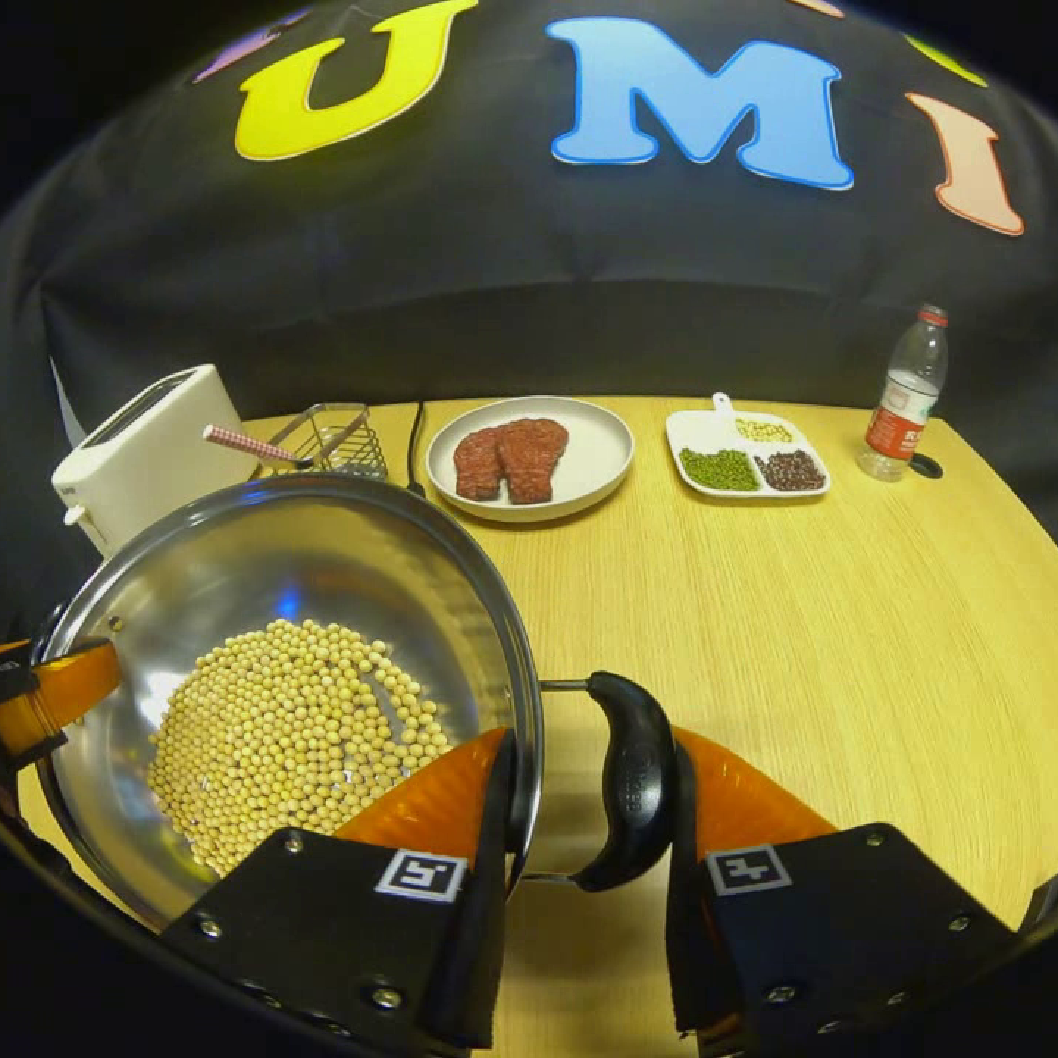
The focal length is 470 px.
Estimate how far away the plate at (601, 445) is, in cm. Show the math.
Actual span ≈ 20.8 cm
Edge pixels: (423, 458), (631, 458)
Span in pixels = 631 − 423 = 208 px
Distance from the camera = focal length × actual span / span in pixels = 470 × 20.8 / 208 = 47.0 cm
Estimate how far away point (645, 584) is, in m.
0.361
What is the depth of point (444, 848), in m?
0.072
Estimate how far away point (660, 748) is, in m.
0.111
